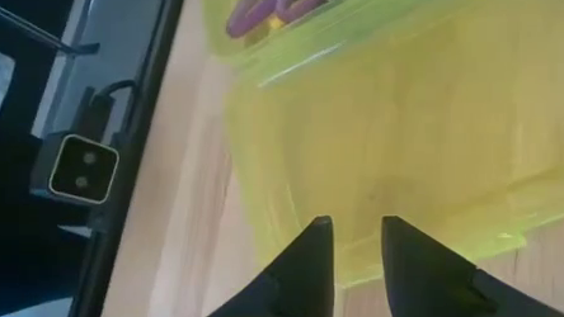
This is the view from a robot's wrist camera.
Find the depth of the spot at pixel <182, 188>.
0.304 m
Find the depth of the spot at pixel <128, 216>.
0.324 m
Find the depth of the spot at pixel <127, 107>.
0.348 m
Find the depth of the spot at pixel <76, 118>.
0.316 m
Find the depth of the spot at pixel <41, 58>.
1.958 m
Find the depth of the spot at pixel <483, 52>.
0.218 m
